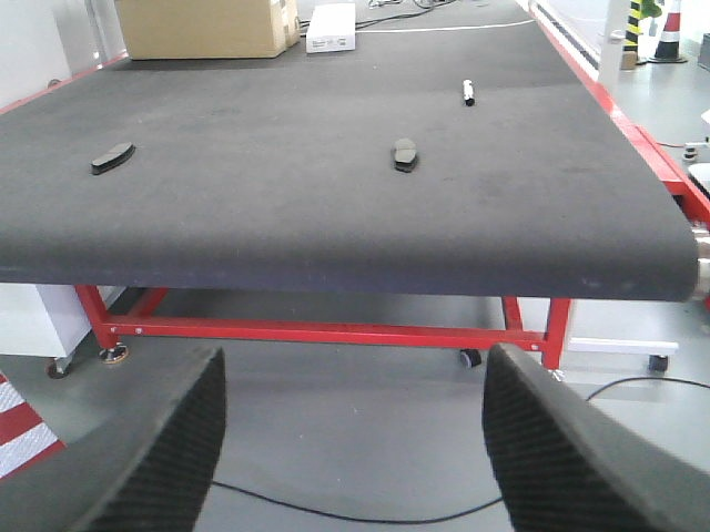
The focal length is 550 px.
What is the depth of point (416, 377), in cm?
140.9
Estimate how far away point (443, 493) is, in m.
1.126
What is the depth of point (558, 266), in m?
0.622
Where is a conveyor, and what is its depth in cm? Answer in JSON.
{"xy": [334, 212], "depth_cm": 72.0}
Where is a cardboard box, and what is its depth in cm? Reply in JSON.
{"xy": [205, 24], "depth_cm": 154.9}
